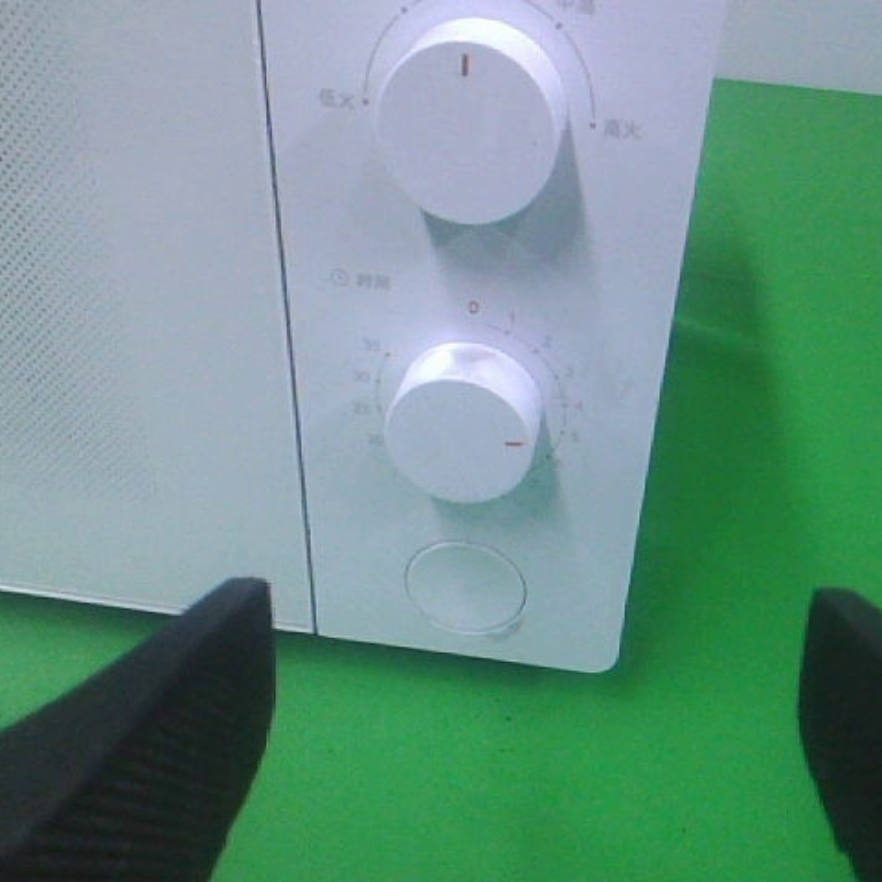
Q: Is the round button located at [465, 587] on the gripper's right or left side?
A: left
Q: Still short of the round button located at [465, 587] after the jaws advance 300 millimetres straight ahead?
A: nope
